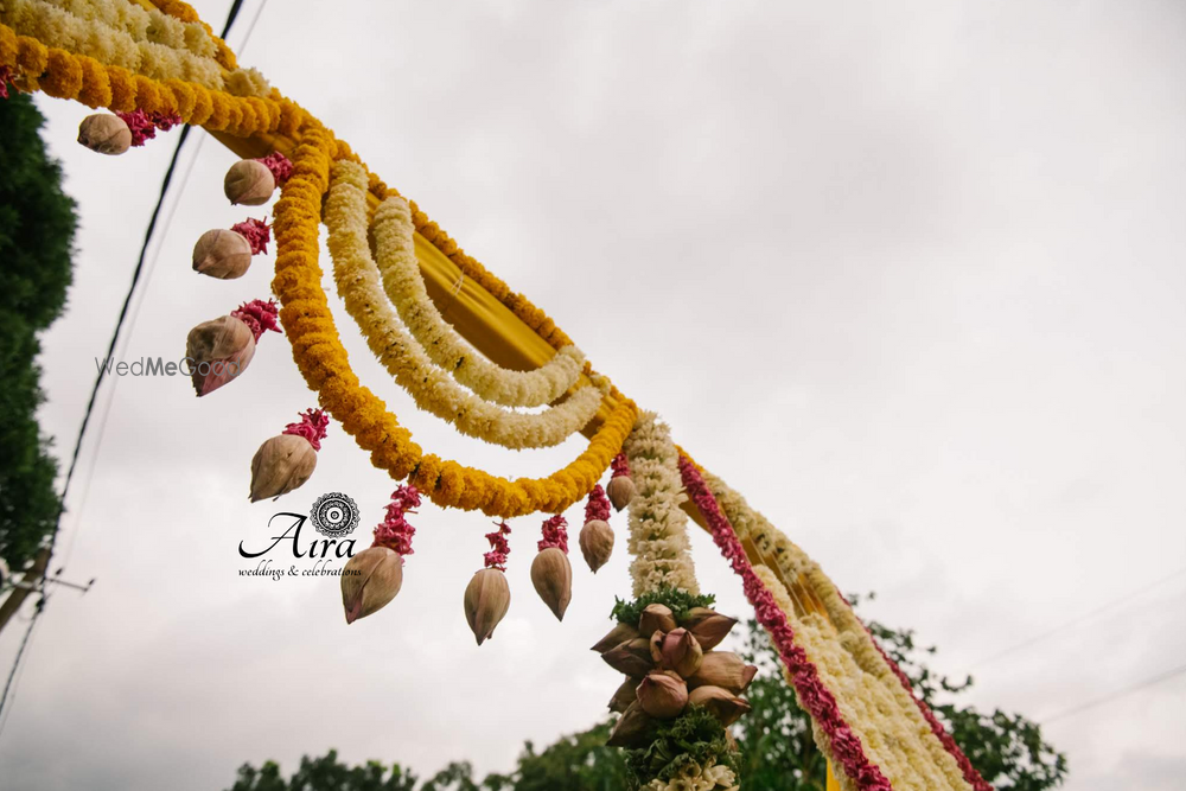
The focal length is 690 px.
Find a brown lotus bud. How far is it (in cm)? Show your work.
Location: (370, 582)
Edges: (349, 623), (387, 549)
Span in pixels = √((387 − 349)² + (623 − 549)²) = 83 px
Real span ≈ 7.6 cm
Distance = focal length × real span / span in pixels = 690 × 7.6 / 83 = 63.2 cm
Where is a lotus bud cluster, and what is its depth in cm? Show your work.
Location: (673, 670)
Edges: (613, 694), (737, 655)
Span in pixels = √((737 − 613)² + (694 − 655)²) = 130 px
Real span ≈ 13.8 cm
Distance = focal length × real span / span in pixels = 690 × 13.8 / 130 = 73.2 cm
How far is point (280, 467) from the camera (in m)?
0.61
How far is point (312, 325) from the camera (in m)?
0.69
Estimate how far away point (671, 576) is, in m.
0.88
